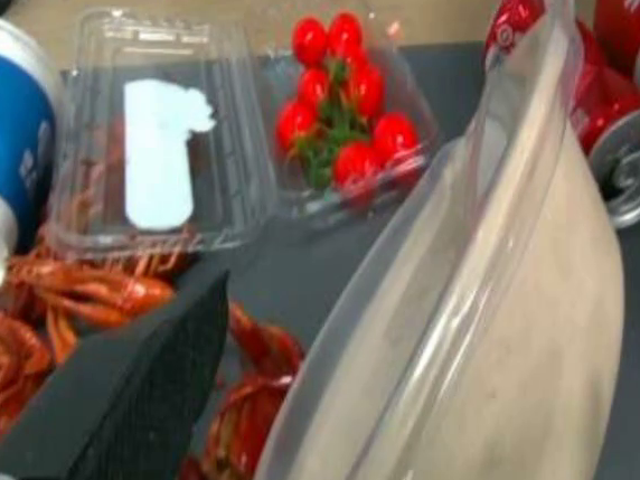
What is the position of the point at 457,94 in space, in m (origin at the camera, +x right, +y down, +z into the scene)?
(0.098, -0.078, 0.380)

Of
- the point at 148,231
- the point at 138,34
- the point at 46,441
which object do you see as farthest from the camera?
the point at 138,34

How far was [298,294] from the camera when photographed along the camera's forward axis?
29.7cm

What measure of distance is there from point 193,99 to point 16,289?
0.14 m

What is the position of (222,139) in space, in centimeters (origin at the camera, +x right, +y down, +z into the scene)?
(-6.0, -4.7, 35.9)

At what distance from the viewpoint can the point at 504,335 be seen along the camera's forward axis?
0.12 m

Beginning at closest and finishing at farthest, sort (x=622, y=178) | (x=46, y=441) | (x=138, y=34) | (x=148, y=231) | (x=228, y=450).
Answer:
(x=46, y=441) < (x=228, y=450) < (x=622, y=178) < (x=148, y=231) < (x=138, y=34)

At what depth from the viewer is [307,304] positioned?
292 mm

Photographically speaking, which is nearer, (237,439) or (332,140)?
(237,439)

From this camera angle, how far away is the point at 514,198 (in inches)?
4.55

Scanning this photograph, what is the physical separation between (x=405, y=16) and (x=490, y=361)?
0.39 meters

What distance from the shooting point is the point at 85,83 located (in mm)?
374

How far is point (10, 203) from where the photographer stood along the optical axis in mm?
340

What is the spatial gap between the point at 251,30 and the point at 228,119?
15.8 centimetres

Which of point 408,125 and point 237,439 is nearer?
point 237,439

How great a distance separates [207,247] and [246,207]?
0.03m

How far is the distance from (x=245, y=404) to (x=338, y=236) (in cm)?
11.1

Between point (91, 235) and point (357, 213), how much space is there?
0.455ft

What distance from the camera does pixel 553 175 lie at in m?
0.14

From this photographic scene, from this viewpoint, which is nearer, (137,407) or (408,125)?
(137,407)

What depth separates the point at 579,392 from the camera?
0.441ft

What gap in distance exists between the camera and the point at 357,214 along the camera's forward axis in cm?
32.0

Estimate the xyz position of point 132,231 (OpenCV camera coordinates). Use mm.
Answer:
(-96, -3, 303)
